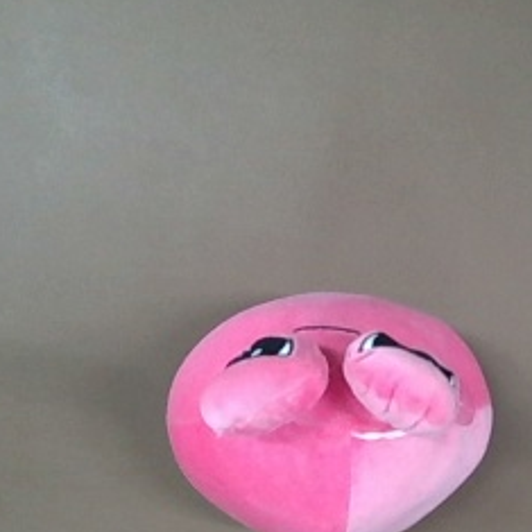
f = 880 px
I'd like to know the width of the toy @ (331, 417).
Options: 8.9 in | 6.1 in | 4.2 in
6.1 in
